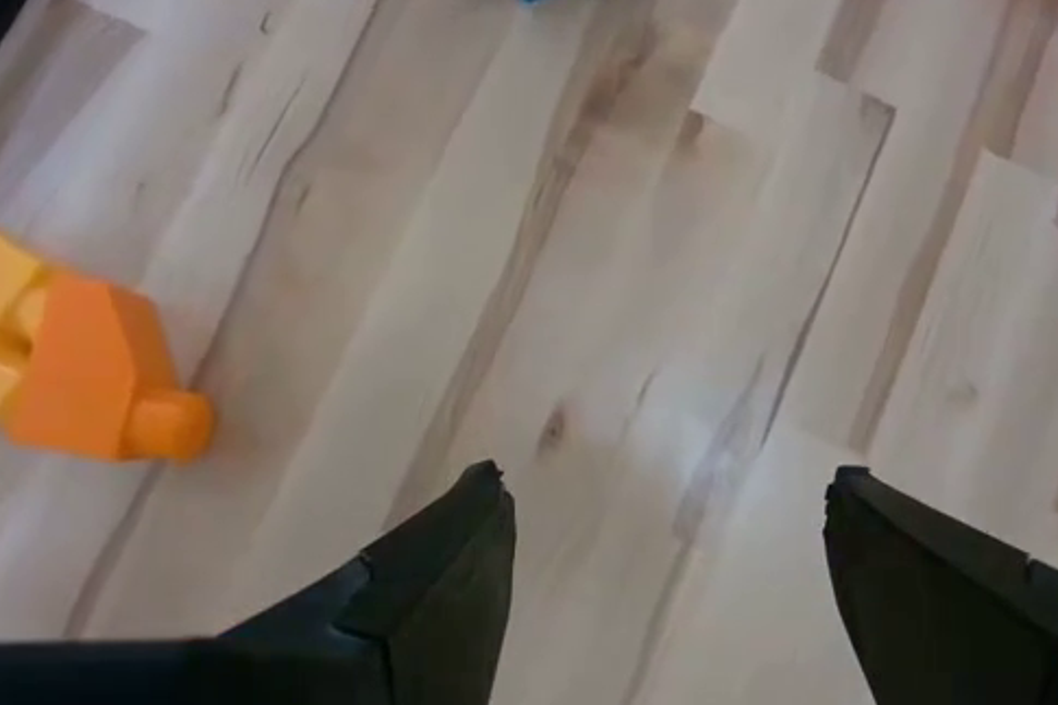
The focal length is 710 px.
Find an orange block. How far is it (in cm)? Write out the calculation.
Location: (101, 407)
Opposite edges: (98, 456), (147, 300)
Size in the image = √((147 - 98)² + (456 - 300)²) = 164 px
True size ≈ 6.3 cm
Depth = focal length × true size / size in the image = 710 × 6.3 / 164 = 27.3 cm
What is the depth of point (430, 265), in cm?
29.7
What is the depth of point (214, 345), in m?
0.29
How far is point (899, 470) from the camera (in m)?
0.30
